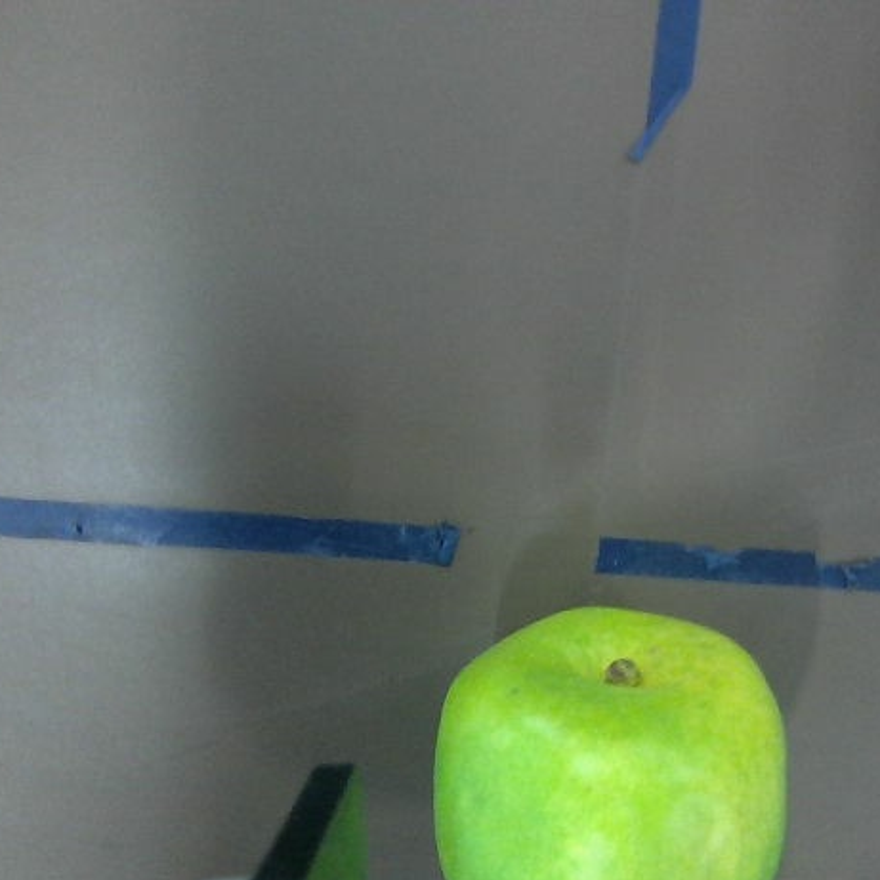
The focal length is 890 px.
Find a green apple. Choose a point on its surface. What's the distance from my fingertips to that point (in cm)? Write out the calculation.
Where the fingertips would meet: pixel (625, 779), depth: about 16.0 cm
Green apple: pixel (609, 774), depth: about 17.0 cm
Forward = object depth - fingertip depth = 17.0 - 16.0 = 1.0 cm
Right of the fingertips: about -0.2 cm
Down from the fingertips: about 0.3 cm
Distance = sqrt(forward^2 + right^2 + down^2) = sqrt(1.0^2 + (-0.2)^2 + 0.3^2) = 1.1 cm
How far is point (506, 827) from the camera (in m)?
0.174
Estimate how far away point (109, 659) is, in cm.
22.8
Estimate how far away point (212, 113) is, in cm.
20.2
